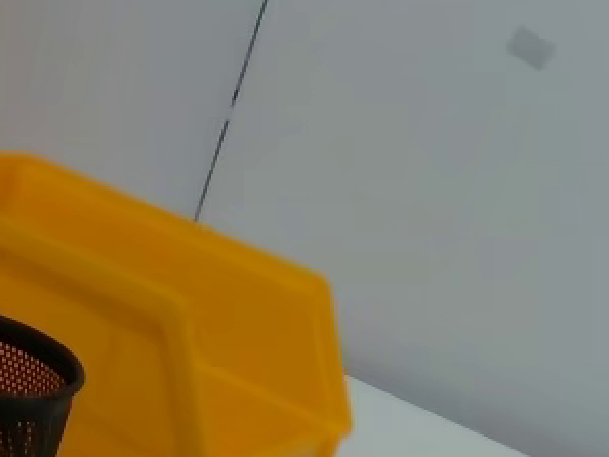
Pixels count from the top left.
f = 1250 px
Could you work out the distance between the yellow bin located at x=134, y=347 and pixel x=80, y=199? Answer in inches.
6.9 inches.

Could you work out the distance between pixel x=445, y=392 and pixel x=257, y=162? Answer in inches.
8.7 inches.

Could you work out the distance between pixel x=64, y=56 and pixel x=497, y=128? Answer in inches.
13.0 inches.

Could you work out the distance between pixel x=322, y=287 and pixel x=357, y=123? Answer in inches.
14.1 inches.

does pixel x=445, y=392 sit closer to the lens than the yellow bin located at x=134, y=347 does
No.

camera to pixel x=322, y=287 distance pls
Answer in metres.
0.580 metres.

